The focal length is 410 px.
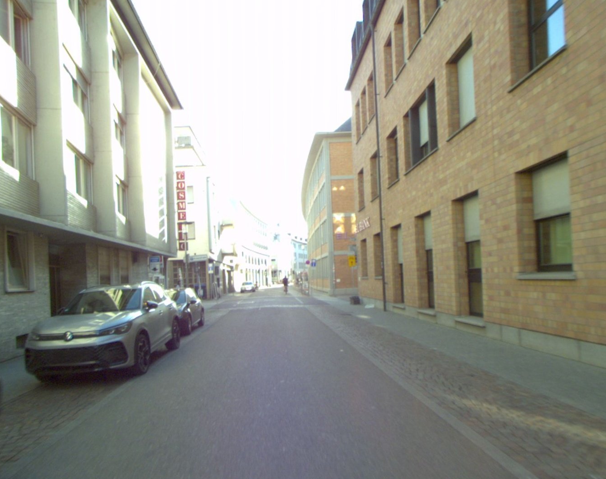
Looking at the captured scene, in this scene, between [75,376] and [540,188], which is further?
[540,188]

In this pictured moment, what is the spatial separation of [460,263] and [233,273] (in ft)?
148

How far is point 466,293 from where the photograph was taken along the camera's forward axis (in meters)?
11.5

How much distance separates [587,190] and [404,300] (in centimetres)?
939

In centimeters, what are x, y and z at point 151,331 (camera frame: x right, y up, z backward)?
(-291, -175, -749)

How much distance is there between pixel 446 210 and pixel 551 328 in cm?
513

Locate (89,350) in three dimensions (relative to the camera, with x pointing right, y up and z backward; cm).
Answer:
(-328, -169, -587)

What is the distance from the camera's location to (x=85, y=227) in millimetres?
12396

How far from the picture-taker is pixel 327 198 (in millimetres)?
36233

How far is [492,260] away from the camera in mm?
9653

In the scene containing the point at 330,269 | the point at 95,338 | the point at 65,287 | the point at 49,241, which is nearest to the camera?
the point at 95,338

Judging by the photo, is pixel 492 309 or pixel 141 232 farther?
pixel 141 232

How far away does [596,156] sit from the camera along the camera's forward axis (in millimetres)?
6766

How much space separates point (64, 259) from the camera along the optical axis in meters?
12.9

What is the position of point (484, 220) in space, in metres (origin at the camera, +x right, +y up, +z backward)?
(4.07, 0.37, -9.98)

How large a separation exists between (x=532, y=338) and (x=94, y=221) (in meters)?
12.8

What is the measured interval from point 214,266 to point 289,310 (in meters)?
14.7

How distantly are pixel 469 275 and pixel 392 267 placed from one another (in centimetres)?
607

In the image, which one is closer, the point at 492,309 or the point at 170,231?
the point at 492,309

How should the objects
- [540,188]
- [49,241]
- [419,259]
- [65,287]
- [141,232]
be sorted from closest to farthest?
[540,188] → [49,241] → [65,287] → [419,259] → [141,232]

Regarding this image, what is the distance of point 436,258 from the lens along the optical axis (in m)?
12.9

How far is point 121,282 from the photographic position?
1582 cm

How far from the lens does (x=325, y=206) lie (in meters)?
38.6
